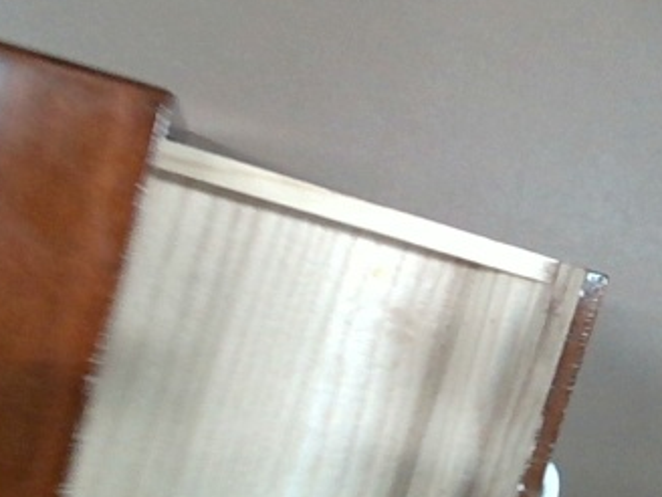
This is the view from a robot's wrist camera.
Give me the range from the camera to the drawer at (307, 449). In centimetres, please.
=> 34.0 cm
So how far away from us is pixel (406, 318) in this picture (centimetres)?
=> 33.9 cm
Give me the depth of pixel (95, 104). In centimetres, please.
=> 22.6 cm
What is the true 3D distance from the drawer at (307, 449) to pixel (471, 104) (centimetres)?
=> 23.2 cm
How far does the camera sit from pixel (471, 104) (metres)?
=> 0.464 m
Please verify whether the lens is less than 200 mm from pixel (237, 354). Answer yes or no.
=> no
